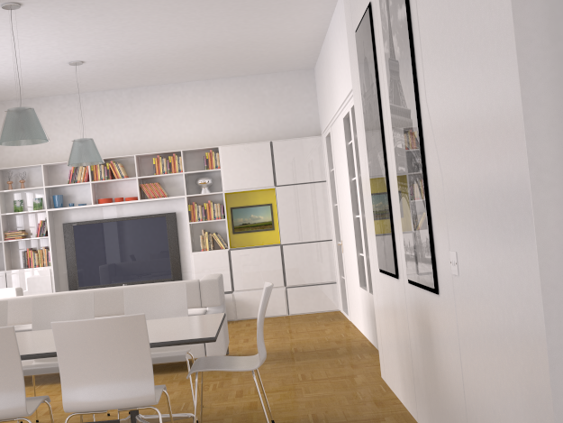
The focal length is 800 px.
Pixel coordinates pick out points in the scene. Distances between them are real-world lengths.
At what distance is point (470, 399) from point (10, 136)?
4.82 meters

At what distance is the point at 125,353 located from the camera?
3956mm

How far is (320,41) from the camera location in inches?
394

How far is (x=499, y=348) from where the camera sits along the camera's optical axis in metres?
3.04

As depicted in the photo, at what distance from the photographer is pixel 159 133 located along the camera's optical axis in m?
11.7

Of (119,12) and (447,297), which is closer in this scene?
(447,297)

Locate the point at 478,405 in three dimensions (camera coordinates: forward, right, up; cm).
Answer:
(344, 83, -82)

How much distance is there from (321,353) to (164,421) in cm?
302

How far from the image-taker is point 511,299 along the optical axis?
112 inches

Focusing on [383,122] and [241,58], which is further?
[241,58]

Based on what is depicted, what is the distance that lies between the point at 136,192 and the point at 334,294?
3212 millimetres

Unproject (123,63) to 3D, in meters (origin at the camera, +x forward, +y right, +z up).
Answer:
(9.98, -1.99, 1.86)

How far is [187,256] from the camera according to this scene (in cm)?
1155

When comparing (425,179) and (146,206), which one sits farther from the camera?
(146,206)

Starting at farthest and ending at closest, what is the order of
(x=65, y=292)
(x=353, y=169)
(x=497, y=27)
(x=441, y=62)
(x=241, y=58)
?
(x=241, y=58) → (x=353, y=169) → (x=65, y=292) → (x=441, y=62) → (x=497, y=27)

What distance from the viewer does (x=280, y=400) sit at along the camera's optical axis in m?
5.90

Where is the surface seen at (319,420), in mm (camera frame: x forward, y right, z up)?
(5222, 245, -1362)

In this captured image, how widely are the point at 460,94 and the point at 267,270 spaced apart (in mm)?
8192

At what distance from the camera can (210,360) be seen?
5.03 metres

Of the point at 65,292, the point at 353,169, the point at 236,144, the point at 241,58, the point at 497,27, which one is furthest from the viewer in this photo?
the point at 236,144

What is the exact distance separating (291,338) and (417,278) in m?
4.77

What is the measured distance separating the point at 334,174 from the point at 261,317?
560cm

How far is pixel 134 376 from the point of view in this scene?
398cm
